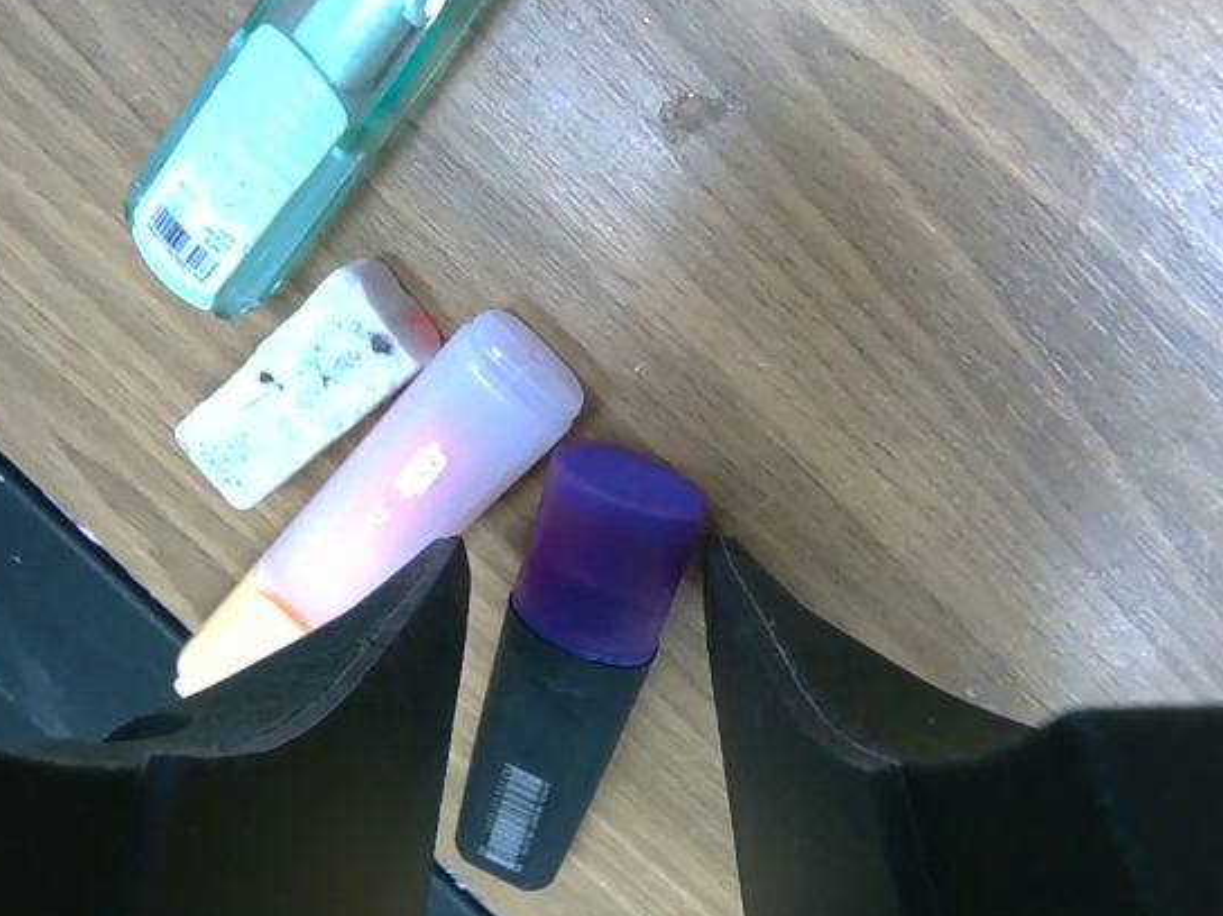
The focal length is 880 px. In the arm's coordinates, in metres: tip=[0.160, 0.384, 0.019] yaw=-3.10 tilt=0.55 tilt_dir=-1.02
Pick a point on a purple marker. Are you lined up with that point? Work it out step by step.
Purple marker: pixel (618, 519)
Going straight down, the gripper lands at: (584, 561)
Offset right in the picture: about 0.008 m
Offset up in the picture: about 0.012 m
Picture right, in the arm's axes = (cos(yaw), sin(yaw)) = (cos(-3.10), sin(-3.10)) = (-0.999, -0.042)
Picture up, in the arm's axes = (-sin(yaw), cos(yaw)) = (0.042, -0.999)
Move = offset right * picture right + offset up * picture up = 0.008 * (-0.999, -0.042) + 0.012 * (0.042, -0.999) = (-0.007, -0.012) m
New position = tip + move = (0.160, 0.384) + (-0.007, -0.012) = (0.153, 0.372) m
Distance to move = sqrt((-0.007)^2 + (-0.012)^2) = 0.014 m
Lined up (within 0.02 m)? 0.014 < 0.02, so yes
